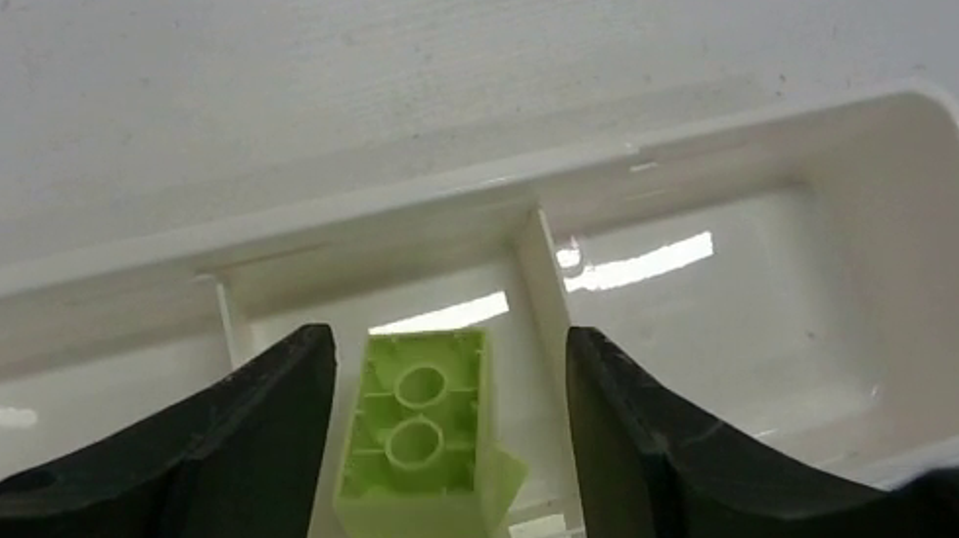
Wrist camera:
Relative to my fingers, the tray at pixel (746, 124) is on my right.
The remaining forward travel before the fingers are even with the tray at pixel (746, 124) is 0.07 metres.
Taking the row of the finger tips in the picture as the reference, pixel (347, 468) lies below it.
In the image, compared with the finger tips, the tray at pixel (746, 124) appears higher.
